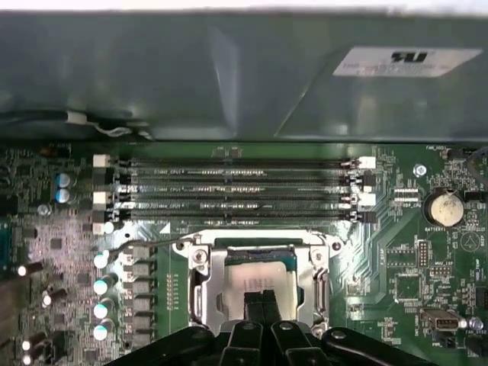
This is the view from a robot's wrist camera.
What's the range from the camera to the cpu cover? ~7.0in
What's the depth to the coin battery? ~7.1in
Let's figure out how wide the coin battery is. ~0.9in
